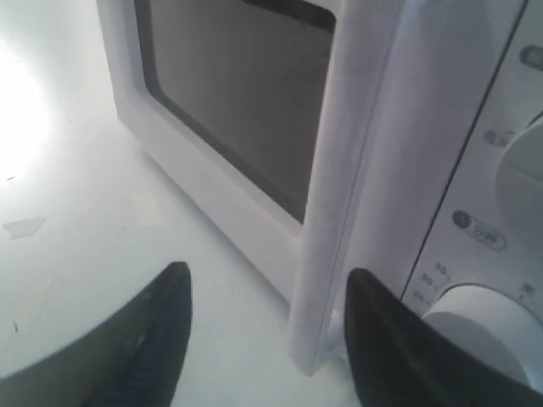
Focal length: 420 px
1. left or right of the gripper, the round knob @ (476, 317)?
right
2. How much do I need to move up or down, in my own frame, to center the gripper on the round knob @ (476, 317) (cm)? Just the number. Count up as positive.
-2.2
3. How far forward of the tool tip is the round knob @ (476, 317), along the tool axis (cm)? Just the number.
1.9
